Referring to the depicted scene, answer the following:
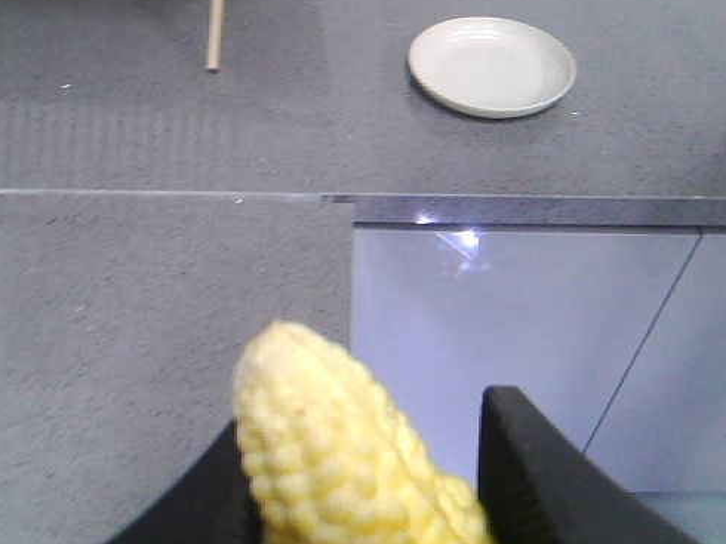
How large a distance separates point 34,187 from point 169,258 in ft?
0.569

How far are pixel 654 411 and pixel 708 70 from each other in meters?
0.497

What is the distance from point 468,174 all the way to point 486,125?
0.298 feet

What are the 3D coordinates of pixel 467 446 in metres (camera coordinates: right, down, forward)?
(0.165, 0.275, 1.157)

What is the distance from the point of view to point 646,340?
0.969m

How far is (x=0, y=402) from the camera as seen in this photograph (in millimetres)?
585

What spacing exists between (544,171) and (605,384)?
393 mm

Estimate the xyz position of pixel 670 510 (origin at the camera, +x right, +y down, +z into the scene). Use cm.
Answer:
(60.1, 46.6, 143.9)

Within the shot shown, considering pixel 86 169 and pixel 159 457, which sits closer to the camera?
pixel 159 457

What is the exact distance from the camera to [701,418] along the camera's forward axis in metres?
1.118

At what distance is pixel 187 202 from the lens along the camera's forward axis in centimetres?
73.9

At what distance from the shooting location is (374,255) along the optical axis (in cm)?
83.2

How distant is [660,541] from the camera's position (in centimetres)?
7.5

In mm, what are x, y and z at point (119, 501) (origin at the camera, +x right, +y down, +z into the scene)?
(-174, 164, 536)

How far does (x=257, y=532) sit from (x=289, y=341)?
24 mm

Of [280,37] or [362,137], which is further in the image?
[280,37]

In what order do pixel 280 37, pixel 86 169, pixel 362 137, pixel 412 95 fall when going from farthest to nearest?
pixel 280 37 > pixel 412 95 > pixel 362 137 > pixel 86 169

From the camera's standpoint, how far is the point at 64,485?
54.2 centimetres

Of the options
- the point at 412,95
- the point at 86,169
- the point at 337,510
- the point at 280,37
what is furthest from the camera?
the point at 280,37

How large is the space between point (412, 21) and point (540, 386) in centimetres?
53.8

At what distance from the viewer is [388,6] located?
3.318ft

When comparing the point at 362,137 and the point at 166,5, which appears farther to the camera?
the point at 166,5

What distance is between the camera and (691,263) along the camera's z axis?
86.2cm
